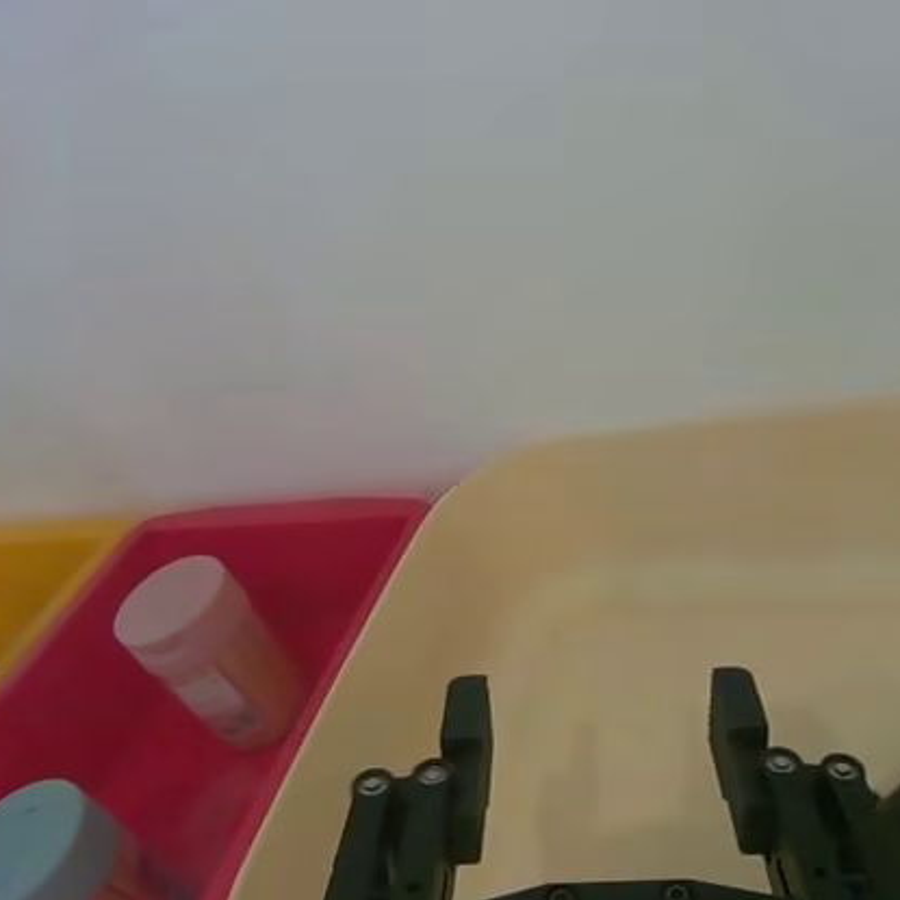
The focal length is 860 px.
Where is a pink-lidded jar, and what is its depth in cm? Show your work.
Location: (189, 627)
Opposite edges: (177, 693), (256, 613)
Span in pixels = √((256 − 177)² + (693 − 613)²) = 112 px
Physical span ≈ 4.6 cm
Depth = focal length × physical span / span in pixels = 860 × 4.6 / 112 = 35.3 cm
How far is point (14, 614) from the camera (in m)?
0.508
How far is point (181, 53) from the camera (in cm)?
28.9
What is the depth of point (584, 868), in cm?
30.5
